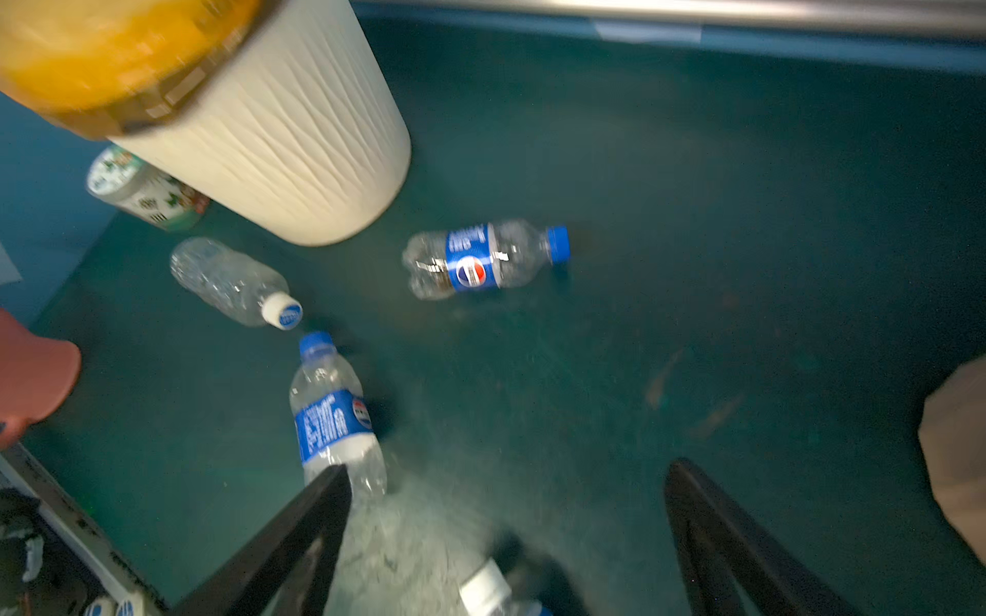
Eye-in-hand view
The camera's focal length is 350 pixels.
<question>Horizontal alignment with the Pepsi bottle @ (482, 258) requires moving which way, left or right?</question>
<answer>left</answer>
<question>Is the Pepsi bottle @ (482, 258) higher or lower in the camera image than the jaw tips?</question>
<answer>higher</answer>
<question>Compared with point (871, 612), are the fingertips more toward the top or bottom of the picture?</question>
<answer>top</answer>
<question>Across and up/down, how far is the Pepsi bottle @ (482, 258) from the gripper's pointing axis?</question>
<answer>1.6 centimetres left, then 2.8 centimetres down</answer>
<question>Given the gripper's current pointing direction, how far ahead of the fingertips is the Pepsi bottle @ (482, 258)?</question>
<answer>23.4 centimetres</answer>
